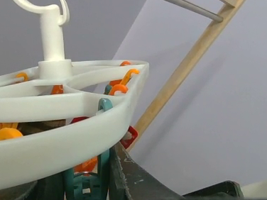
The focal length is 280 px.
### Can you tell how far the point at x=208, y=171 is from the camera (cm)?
around 82.0 cm

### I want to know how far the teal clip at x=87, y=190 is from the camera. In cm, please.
around 12.2 cm

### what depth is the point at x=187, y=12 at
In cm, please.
around 78.0 cm

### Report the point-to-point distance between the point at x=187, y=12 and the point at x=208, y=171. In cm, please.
around 45.1 cm

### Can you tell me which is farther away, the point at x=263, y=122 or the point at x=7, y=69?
the point at x=263, y=122

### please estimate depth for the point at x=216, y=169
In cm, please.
around 80.7 cm

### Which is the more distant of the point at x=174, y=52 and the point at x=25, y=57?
the point at x=174, y=52

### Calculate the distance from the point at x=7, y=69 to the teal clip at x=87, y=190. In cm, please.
around 53.6 cm

